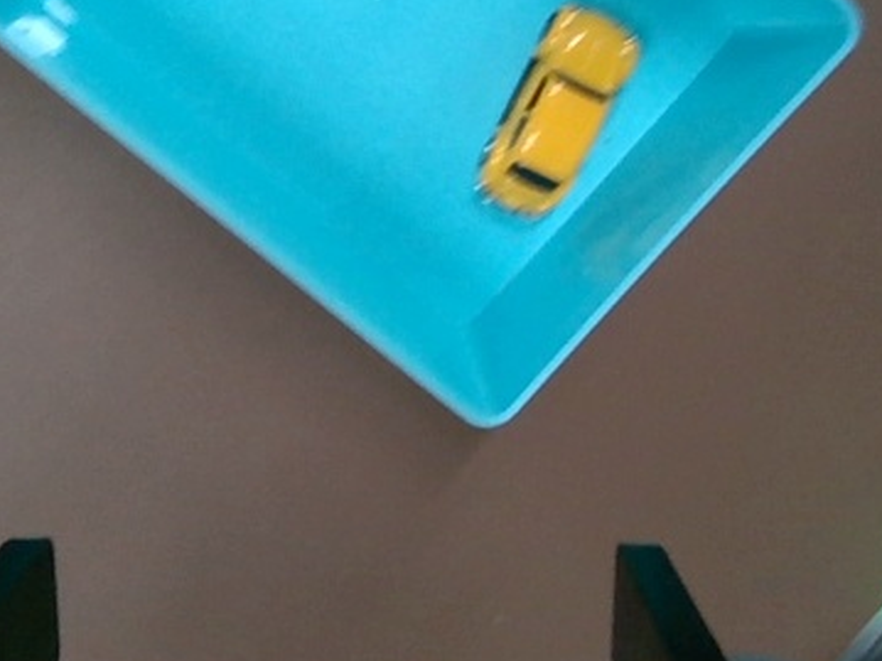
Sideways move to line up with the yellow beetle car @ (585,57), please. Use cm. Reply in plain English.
To line the gripper up with the yellow beetle car @ (585,57), it needs to move 10.0 centimeters right.
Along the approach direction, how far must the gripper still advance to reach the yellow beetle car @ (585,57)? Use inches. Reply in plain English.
Projected onto the approach axis, the distance from the fingertips to the yellow beetle car @ (585,57) comes to 12.4 inches.
